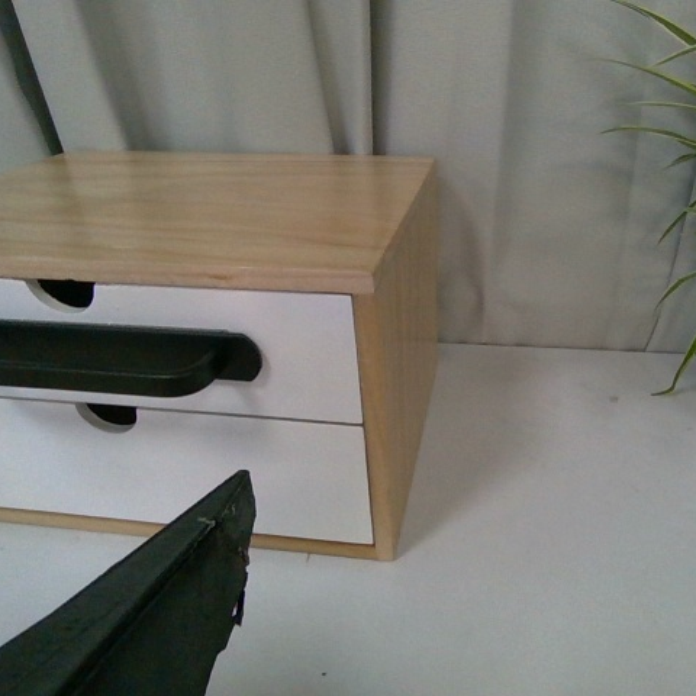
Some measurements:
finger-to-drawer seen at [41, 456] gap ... 39.0 cm.
